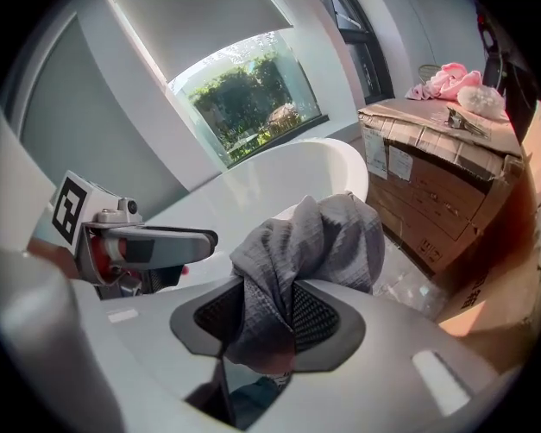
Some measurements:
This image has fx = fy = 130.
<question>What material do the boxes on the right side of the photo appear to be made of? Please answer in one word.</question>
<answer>Cardboard</answer>
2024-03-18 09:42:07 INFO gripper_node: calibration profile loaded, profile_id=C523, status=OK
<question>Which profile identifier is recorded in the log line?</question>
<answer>The recorded profile identifier is C523.</answer>
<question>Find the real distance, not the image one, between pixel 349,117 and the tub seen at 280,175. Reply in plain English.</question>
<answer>~0.619 m</answer>
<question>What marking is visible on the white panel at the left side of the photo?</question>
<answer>The panel bears a black-and-white square marker resembling a fiducial tag.</answer>
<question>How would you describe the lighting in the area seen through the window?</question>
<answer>Bright natural daylight</answer>
